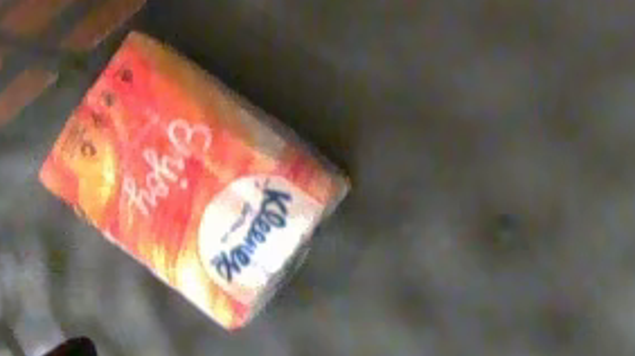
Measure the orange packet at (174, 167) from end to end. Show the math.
Actual span ≈ 7.7 cm
Endpoints: (84, 99), (298, 260)
Span in the image = √((298 − 84)² + (260 − 99)²) = 268 px
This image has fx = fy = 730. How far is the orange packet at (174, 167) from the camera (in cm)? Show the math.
Depth = focal length × actual span / span in the image = 730 × 7.7 / 268 = 21.0 cm
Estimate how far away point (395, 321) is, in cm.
21.6
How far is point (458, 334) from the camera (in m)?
0.213
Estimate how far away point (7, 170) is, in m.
0.234
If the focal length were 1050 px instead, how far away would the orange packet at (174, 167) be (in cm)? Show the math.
Depth = focal length × actual span / span in the image = 1050 × 7.7 / 268 = 30.2 cm
